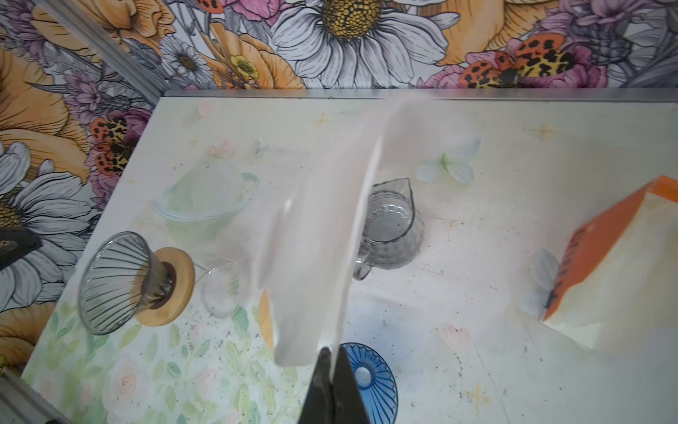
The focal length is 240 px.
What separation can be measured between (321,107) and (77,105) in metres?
0.60

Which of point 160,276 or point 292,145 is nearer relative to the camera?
point 160,276

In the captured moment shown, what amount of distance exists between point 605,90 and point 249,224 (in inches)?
24.71

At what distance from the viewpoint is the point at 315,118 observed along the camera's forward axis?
19.59 inches

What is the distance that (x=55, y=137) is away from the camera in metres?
0.55

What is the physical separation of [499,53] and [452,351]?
42.7cm

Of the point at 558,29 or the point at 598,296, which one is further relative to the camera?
the point at 558,29

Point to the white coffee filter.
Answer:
[319,239]

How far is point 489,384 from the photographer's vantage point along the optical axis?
295 mm

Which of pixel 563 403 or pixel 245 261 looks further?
pixel 245 261

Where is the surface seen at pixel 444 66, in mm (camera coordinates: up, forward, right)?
(259, 416, 197)

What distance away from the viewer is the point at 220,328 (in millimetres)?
417

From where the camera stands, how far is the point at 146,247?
27.7cm

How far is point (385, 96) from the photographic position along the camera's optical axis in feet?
1.56

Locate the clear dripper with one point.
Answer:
(114, 283)

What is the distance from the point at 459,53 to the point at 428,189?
21.6 centimetres

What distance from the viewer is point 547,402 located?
275 millimetres

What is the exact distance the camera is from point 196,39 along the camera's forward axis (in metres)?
0.52

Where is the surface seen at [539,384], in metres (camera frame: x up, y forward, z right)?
(-0.179, 0.282, 0.247)
